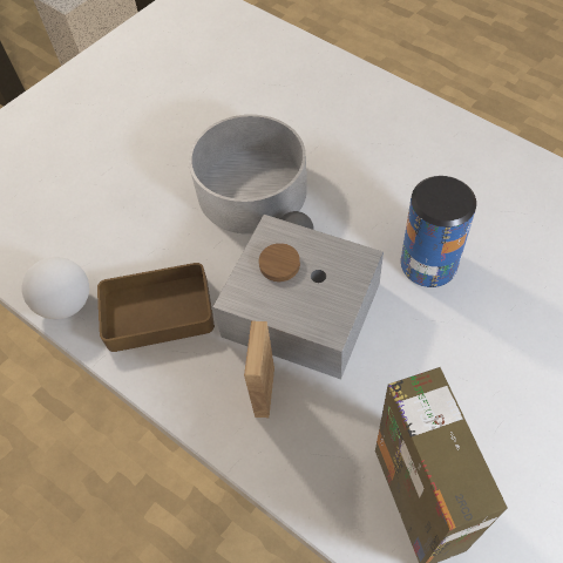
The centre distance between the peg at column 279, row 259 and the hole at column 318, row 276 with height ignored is 4.3 cm.
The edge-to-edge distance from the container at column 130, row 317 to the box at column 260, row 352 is 7.0 cm.
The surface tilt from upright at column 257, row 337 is 89°.
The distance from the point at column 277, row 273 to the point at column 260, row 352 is 10.7 cm.
